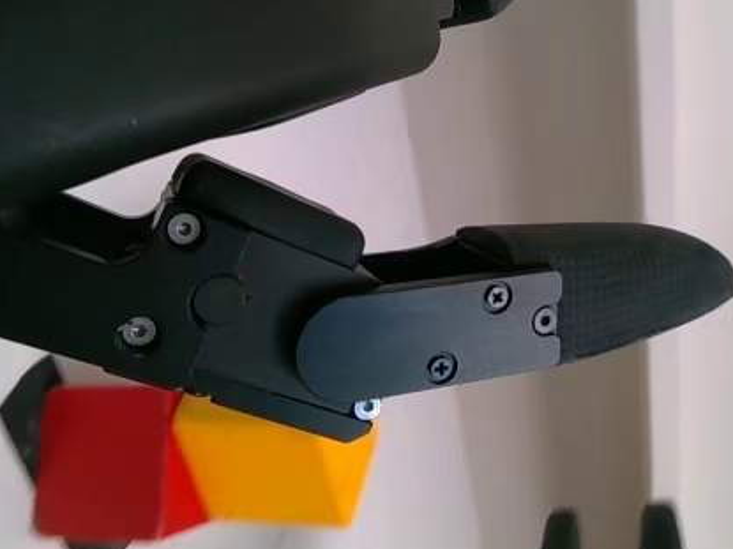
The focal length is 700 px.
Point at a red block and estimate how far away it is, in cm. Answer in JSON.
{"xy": [115, 479], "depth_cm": 19.8}
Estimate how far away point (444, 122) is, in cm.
58.7
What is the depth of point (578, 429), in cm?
67.9
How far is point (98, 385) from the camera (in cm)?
22.9
